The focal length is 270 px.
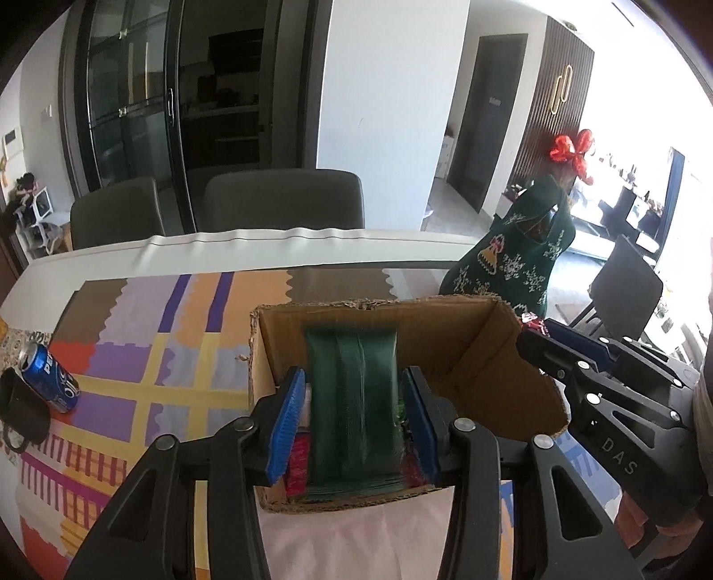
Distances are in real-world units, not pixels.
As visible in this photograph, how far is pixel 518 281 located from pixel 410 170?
1.11 meters

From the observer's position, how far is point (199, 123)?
226.0 centimetres

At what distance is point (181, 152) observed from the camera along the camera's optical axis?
1048 mm

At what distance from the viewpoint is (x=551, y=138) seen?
1631 millimetres

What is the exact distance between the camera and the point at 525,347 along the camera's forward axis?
12.8 cm

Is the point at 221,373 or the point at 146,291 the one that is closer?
the point at 221,373

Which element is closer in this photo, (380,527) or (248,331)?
(380,527)

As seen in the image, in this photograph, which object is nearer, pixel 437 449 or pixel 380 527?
pixel 437 449

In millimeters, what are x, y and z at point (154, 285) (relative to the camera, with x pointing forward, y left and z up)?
(405, 364, 32)

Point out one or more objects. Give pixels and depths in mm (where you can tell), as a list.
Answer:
- blue soda can (47, 377)
- cardboard box (504, 357): 242 mm
- dark green snack packet (352, 402): 105 mm
- patchwork tablecloth (147, 357): 306 mm

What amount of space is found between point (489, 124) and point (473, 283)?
3131mm

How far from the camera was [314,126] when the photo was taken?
101.3cm

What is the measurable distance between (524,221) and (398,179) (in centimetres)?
109.7

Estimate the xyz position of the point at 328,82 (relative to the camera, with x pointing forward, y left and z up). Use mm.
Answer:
(870, 104, 925)

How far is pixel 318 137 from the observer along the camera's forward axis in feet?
3.47

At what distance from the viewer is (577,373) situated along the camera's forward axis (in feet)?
0.29

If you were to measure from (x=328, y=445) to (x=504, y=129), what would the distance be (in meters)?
3.15

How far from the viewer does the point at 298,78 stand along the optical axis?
3.082ft
